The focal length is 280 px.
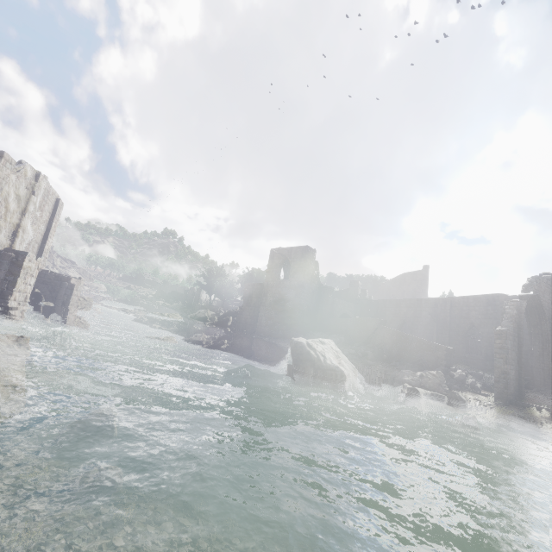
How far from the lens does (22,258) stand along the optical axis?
15281 millimetres

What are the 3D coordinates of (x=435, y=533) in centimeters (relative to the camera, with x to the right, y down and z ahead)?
(353, 568, 609)

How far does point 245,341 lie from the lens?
31047mm

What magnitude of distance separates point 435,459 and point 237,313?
35.9 m

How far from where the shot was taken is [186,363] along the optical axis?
19031 mm

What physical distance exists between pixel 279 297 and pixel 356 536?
28.4 m

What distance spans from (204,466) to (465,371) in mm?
17517

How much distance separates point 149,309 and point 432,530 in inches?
2576

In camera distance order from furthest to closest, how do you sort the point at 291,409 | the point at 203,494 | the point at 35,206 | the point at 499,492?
the point at 35,206 → the point at 291,409 → the point at 499,492 → the point at 203,494

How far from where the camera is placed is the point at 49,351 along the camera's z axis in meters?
11.4

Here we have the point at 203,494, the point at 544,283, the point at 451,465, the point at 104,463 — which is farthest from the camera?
the point at 544,283

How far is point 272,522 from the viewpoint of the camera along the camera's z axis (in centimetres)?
526

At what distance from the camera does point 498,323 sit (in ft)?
81.6

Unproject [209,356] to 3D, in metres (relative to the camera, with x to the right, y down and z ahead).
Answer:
(-5.70, 6.88, 23.55)

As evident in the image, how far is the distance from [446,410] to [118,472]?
14.5 meters

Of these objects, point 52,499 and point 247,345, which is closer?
point 52,499

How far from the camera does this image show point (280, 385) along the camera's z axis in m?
14.1

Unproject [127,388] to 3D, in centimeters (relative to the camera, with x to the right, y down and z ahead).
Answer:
(-573, 433, 1062)

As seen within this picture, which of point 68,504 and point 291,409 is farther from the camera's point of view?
point 291,409

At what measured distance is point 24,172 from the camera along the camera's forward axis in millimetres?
18891

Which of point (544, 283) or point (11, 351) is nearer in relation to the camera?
point (11, 351)

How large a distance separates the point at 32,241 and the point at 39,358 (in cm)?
1901

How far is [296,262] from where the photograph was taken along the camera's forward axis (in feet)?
111
